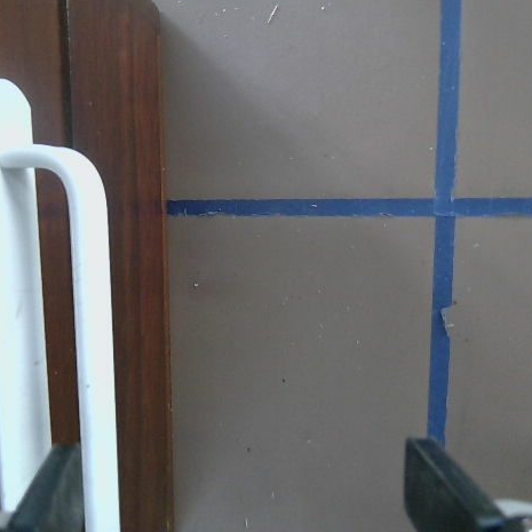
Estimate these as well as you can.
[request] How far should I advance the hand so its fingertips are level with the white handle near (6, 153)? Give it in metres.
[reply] Approximately 0.013m.
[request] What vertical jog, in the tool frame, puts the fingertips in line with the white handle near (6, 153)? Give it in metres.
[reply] Around 0.090m up, I think.
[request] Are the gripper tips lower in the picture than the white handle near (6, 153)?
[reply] Yes.
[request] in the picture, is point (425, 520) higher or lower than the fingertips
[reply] Point (425, 520) is lower in the picture.
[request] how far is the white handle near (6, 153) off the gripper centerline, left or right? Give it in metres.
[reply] Just about 0.072m left.
